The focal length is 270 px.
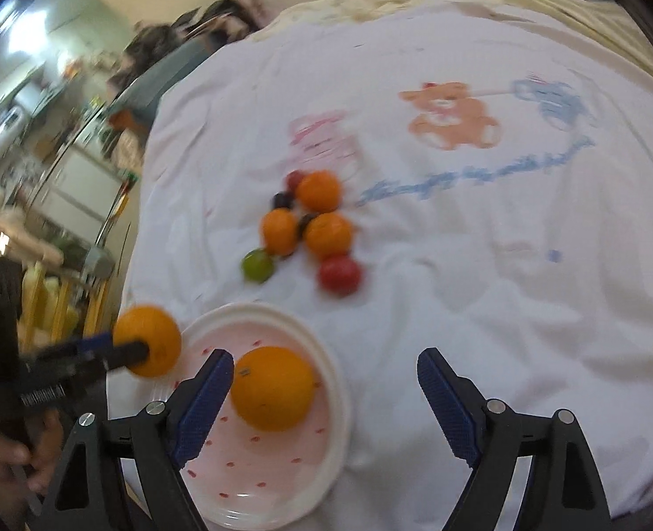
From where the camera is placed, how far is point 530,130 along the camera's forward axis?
203 mm

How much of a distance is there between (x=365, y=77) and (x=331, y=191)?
24.6 cm

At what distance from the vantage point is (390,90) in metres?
0.31

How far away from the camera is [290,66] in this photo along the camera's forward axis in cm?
42.2

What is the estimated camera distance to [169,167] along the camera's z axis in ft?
1.34

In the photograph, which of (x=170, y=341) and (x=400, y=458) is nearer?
(x=400, y=458)

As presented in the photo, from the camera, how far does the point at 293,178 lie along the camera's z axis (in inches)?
11.20

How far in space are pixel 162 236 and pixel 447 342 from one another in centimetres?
36.7

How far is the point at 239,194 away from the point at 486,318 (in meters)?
0.30

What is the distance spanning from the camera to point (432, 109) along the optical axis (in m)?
0.27

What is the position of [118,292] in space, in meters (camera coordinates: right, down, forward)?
(-1.327, 0.150, 1.350)

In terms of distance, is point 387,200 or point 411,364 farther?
point 387,200

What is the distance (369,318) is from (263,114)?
350 millimetres

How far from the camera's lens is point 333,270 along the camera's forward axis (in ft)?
0.72

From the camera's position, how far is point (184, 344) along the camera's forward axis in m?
0.24

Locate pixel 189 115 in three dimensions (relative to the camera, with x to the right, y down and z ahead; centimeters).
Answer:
(-28.4, -31.9, 45.3)

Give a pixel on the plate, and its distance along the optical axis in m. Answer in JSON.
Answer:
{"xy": [292, 498], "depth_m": 0.139}

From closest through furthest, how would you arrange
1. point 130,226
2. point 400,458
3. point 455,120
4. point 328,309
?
point 400,458 < point 328,309 < point 455,120 < point 130,226
